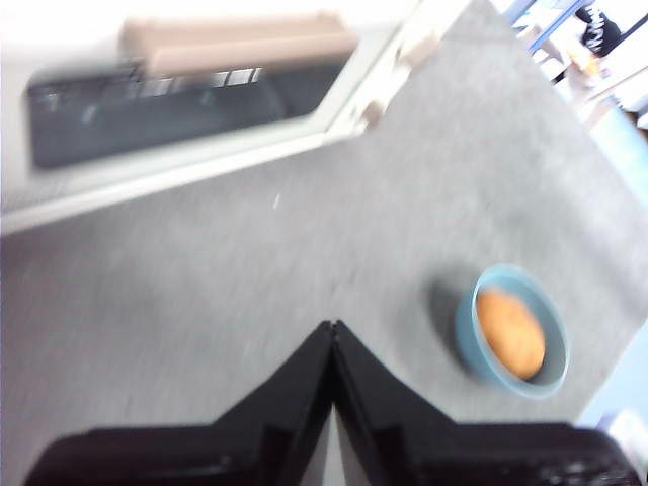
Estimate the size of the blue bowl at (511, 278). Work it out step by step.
Physical size ≈ 12.1 cm
Edges: (469, 291), (561, 383)
Size in pixels = √((561 − 469)² + (383 − 291)²) = 130 px
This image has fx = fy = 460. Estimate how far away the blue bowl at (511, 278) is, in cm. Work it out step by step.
Depth = focal length × physical size ÷ size in pixels = 460 × 12.1 ÷ 130 = 42.8 cm
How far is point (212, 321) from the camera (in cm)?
36.2
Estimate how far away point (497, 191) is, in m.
0.612
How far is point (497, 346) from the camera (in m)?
0.429
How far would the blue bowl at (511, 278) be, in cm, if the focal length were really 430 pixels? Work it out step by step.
Depth = focal length × physical size ÷ size in pixels = 430 × 12.1 ÷ 130 = 40.0 cm
